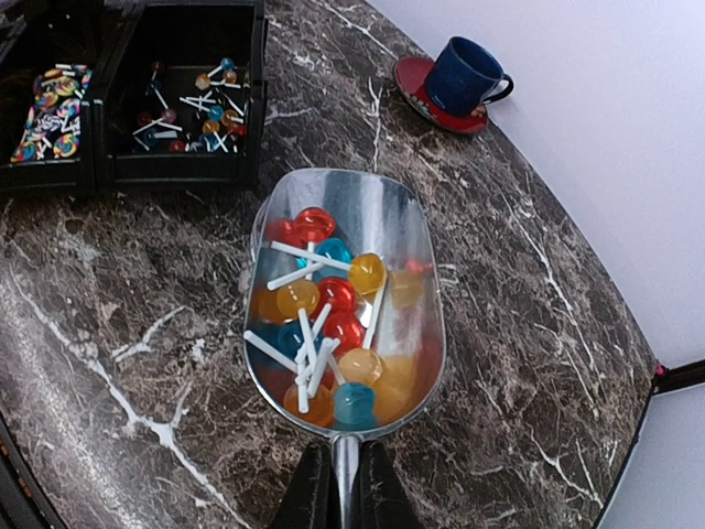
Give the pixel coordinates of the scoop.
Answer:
[348, 298]

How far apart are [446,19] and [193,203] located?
0.515 meters

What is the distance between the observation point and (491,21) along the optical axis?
1.550 ft

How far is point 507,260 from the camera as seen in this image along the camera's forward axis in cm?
42.3

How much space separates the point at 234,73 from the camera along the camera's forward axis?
32.8 centimetres

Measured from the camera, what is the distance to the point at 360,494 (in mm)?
69

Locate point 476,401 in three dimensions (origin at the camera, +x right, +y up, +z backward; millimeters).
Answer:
(130, -132, -333)

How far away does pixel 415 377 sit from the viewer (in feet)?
0.381

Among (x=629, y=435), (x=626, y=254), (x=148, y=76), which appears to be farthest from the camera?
(x=626, y=254)

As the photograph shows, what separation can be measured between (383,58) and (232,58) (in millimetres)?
272

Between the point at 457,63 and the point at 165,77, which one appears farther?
the point at 457,63

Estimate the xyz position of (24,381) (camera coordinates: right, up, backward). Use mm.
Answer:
(-241, -89, -206)

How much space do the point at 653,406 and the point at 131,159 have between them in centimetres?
78.8

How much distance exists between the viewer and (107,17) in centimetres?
24.7

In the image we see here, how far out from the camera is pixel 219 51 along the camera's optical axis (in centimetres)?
31.7

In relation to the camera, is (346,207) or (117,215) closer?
(346,207)

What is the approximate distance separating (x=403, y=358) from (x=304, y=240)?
0.060 m

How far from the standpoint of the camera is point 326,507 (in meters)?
0.069
